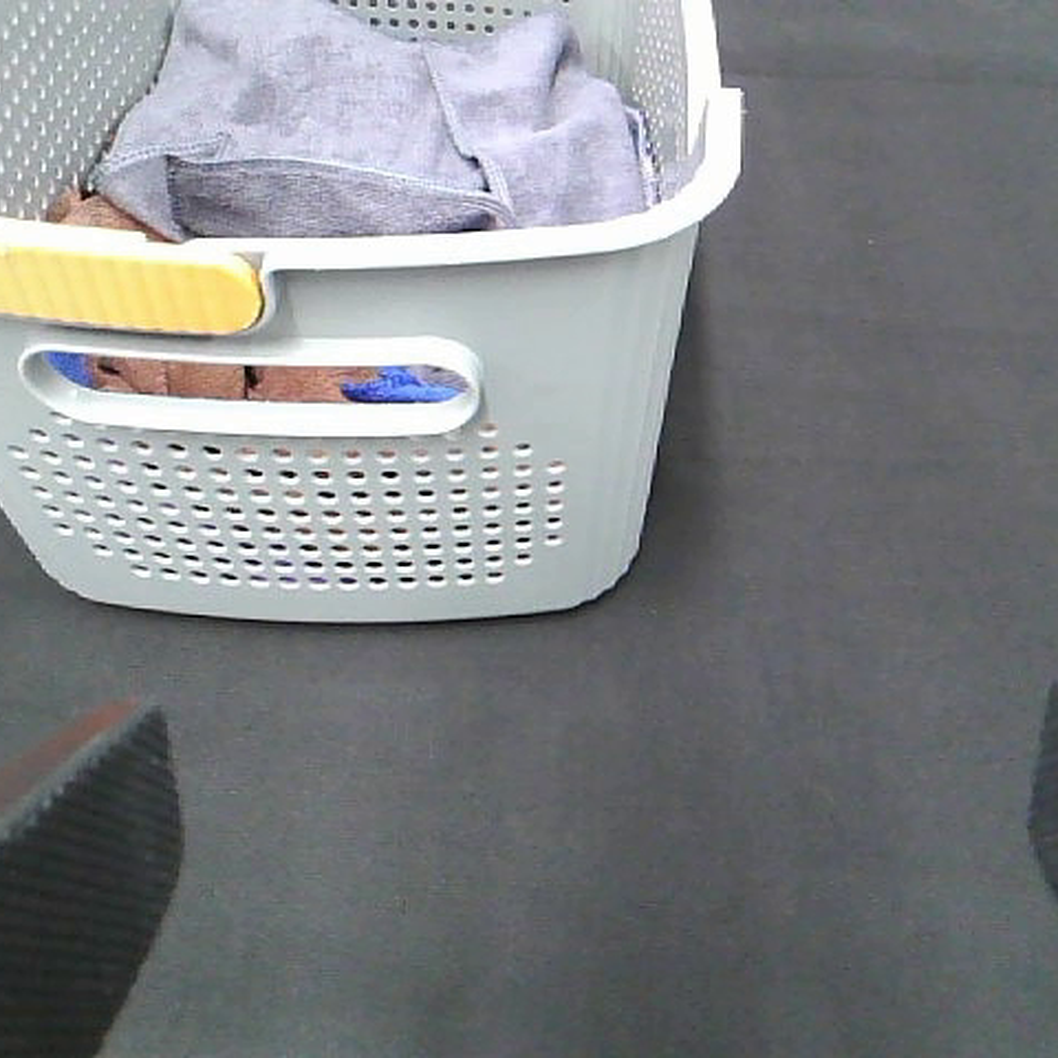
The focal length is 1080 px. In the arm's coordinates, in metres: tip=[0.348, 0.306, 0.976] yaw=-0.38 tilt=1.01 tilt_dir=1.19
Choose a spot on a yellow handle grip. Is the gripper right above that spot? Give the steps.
Yellow handle grip: at (73, 276)
Where the gripper would land: below the picture
Error right in the picture ≈ -0.121 m
Error up in the picture ≈ 0.148 m
Picture right, in the arm's axes = (cos(yaw), sin(yaw)) = (cos(-0.38), sin(-0.38)) = (0.929, -0.371)
Picture up, in the arm's axes = (-sin(yaw), cos(yaw)) = (0.371, 0.929)
Move = error right * picture right + error up * picture up = -0.121 * (0.929, -0.371) + 0.148 * (0.371, 0.929) = (-0.058, 0.182) m
New position = tip + move = (0.348, 0.306) + (-0.058, 0.182) = (0.290, 0.488) m
Length of the move = sqrt((-0.058)^2 + 0.182^2) = 0.191 m
Lined up (within 0.02 m)? 0.191 >= 0.02, so no
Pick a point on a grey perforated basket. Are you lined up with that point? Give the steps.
Grey perforated basket: at (338, 477)
Where the gripper would land: below the picture
Error right in the picture ≈ -0.076 m
Error up in the picture ≈ 0.154 m
Picture right, in the arm's axes = (cos(yaw), sin(yaw)) = (cos(-0.38), sin(-0.38)) = (0.929, -0.371)
Picture up, in the arm's axes = (-sin(yaw), cos(yaw)) = (0.371, 0.929)
Move = error right * picture right + error up * picture up = -0.076 * (0.929, -0.371) + 0.154 * (0.371, 0.929) = (-0.013, 0.171) m
New position = tip + move = (0.348, 0.306) + (-0.013, 0.171) = (0.335, 0.477) m
Length of the move = sqrt((-0.013)^2 + 0.171^2) = 0.171 m
Lined up (within 0.02 m)? 0.171 >= 0.02, so no
